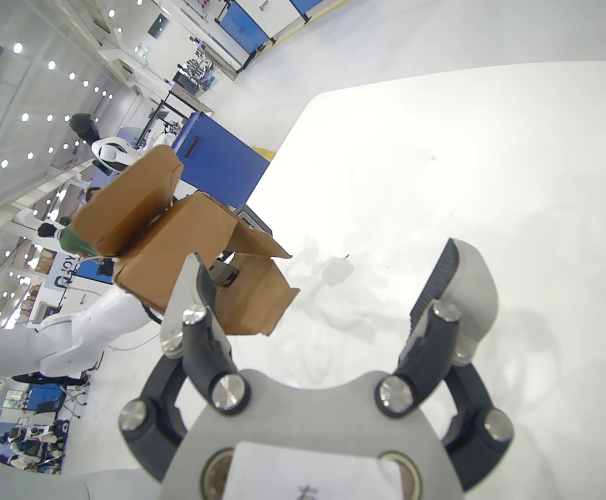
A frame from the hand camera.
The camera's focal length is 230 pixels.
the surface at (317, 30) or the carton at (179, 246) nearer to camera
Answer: the carton at (179, 246)
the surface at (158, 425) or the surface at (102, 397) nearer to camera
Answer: the surface at (158, 425)
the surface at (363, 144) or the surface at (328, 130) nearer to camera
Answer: the surface at (363, 144)
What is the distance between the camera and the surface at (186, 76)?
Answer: roughly 504 cm
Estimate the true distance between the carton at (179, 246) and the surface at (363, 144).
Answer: roughly 44 cm
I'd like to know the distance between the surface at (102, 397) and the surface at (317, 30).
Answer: roughly 647 cm
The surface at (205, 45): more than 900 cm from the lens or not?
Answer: no
